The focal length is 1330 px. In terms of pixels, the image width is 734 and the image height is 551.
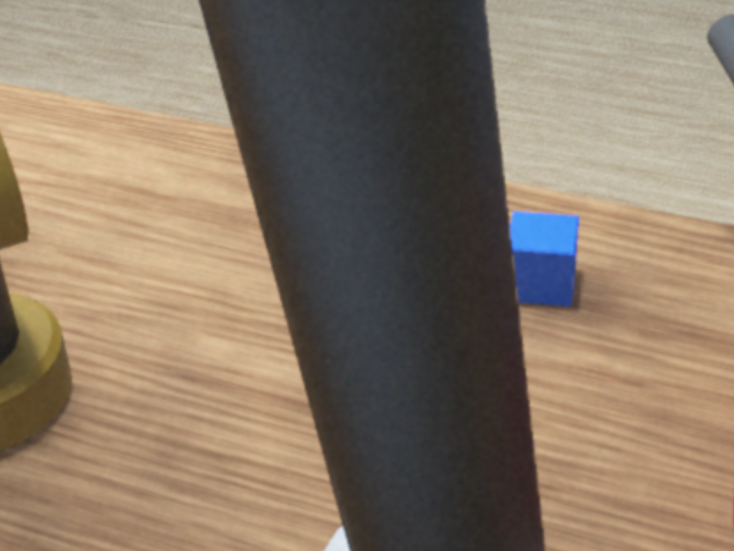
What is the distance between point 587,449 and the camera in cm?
61.3

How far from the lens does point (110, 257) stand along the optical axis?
75.2 centimetres

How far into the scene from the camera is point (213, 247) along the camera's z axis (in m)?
0.76

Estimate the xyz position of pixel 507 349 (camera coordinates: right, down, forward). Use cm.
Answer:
(3.3, 1.7, 31.0)

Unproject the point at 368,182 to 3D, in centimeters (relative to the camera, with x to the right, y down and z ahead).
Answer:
(0.0, -1.8, 26.1)

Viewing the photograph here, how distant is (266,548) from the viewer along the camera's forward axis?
57.3 cm

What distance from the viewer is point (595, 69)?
2.44 meters

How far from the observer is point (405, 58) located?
246 mm

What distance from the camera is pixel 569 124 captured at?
228.9cm

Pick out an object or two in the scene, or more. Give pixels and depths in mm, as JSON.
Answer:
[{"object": "block", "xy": [544, 257], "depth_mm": 682}]

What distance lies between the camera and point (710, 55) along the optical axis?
2.46 meters
